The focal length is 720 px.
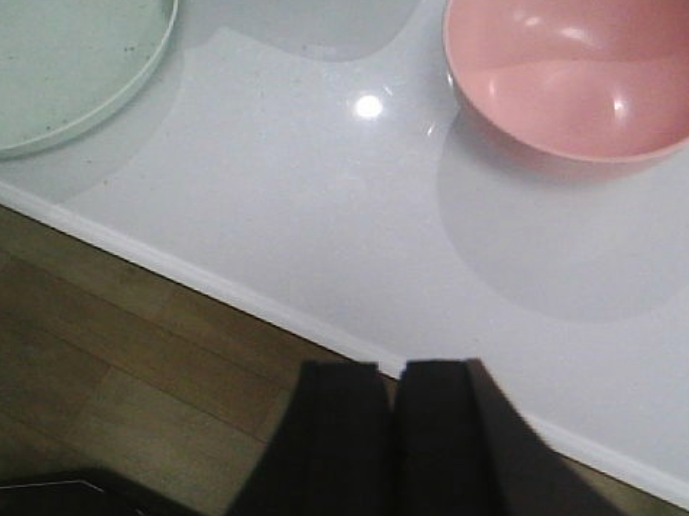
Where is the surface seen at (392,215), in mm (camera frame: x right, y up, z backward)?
(24, 22, -359)

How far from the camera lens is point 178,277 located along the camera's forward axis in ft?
1.15

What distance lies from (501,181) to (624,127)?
67 millimetres

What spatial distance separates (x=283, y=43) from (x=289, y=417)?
1.104 feet

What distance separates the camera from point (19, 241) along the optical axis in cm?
122.7

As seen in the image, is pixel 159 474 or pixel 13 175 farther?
pixel 159 474

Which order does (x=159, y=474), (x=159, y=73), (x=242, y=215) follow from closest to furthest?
1. (x=242, y=215)
2. (x=159, y=73)
3. (x=159, y=474)

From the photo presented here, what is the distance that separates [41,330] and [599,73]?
1025mm

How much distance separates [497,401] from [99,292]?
3.838 feet

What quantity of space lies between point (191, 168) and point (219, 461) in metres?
0.80

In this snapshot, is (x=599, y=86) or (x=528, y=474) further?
(x=599, y=86)

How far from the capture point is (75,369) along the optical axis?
114.1 cm

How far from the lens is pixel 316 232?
0.35m

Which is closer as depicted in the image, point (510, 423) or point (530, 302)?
point (510, 423)

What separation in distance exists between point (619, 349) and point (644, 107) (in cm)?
12.4

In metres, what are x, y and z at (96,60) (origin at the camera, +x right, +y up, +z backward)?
(-0.132, 0.106, -0.387)

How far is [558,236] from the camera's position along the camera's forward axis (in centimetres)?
35.2

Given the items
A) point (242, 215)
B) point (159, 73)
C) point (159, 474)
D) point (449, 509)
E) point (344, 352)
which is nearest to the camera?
point (449, 509)

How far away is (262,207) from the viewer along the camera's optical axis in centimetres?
36.1

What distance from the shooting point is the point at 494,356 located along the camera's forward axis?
0.33 metres

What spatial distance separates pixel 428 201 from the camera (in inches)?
14.22

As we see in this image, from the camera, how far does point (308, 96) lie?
0.39 meters

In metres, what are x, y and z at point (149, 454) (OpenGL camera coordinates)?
(-0.285, -0.285, -1.088)
